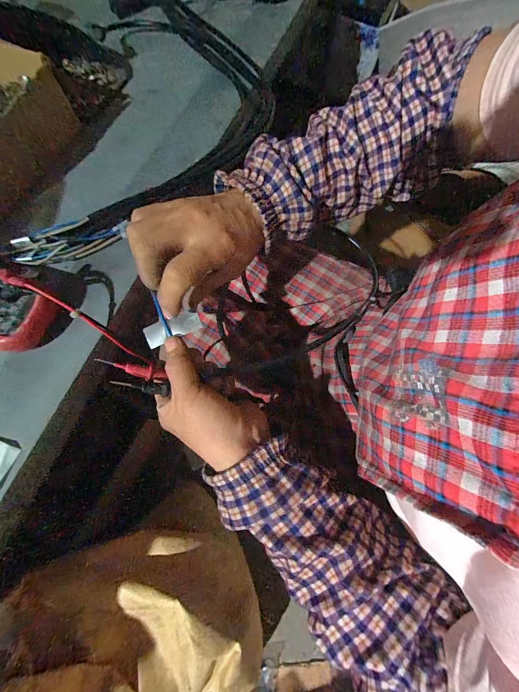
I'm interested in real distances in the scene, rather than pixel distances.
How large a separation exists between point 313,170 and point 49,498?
0.651 m

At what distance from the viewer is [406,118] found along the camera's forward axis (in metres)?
0.244

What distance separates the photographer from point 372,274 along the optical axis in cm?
42.2

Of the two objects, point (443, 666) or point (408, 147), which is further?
point (408, 147)

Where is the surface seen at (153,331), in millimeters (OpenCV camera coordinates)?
(-95, -13, 238)

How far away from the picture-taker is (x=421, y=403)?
0.587 feet

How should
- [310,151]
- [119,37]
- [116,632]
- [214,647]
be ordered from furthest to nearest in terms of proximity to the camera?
[119,37], [116,632], [214,647], [310,151]

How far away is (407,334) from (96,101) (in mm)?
607

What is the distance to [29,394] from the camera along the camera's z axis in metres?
0.291

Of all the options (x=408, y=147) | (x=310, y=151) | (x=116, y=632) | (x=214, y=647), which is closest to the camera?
(x=310, y=151)

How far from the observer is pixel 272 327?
389 millimetres

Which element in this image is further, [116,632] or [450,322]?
[116,632]

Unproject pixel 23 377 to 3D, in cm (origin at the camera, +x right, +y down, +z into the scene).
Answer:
(-26.3, 3.5, 29.6)

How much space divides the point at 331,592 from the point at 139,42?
892mm

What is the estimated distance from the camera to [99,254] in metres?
0.344

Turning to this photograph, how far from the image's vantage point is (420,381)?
0.181 m

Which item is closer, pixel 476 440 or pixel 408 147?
pixel 476 440

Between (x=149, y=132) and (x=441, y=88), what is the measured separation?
42.4 cm

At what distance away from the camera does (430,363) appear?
0.574ft

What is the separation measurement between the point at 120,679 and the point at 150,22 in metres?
1.213

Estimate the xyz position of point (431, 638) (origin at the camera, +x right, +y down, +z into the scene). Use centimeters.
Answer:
(11.6, 19.7, 17.9)

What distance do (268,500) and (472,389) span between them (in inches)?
5.92

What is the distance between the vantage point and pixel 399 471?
0.595ft
